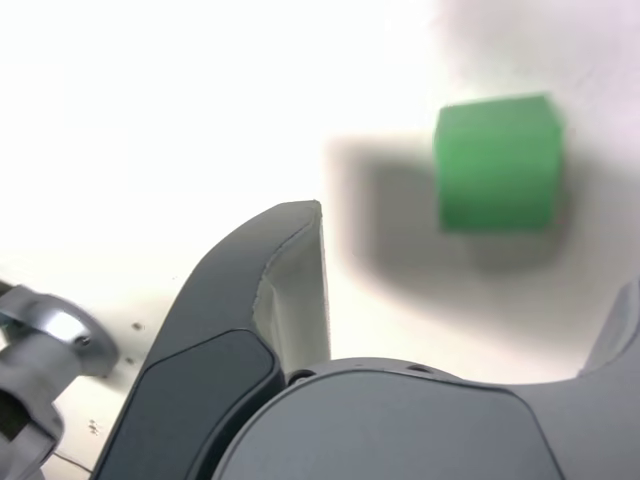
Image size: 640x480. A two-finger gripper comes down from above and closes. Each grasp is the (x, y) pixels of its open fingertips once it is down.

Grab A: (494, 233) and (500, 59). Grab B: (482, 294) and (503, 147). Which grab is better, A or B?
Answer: A

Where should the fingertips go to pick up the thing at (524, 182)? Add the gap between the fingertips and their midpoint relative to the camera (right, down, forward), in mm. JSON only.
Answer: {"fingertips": [[414, 159], [579, 150]], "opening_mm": 64, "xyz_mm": [74, -36, 164]}

